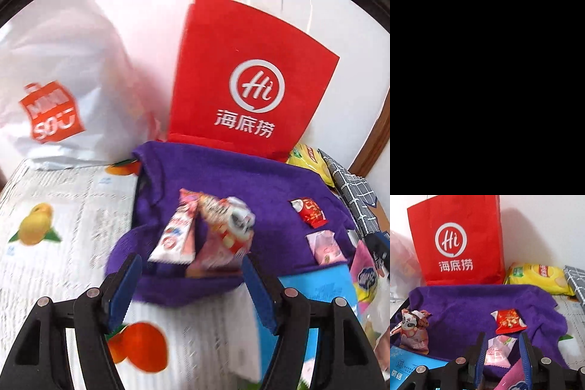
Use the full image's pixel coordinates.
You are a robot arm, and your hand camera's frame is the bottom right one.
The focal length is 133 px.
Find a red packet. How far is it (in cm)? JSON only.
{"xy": [508, 321], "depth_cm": 23.8}
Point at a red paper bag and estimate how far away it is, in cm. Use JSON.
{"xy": [457, 242], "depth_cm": 26.0}
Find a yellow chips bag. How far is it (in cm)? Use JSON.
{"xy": [539, 276], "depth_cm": 33.1}
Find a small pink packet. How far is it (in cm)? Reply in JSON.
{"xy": [498, 353], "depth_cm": 17.1}
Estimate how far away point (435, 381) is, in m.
0.061
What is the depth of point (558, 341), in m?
0.213
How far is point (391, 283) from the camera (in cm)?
28.6
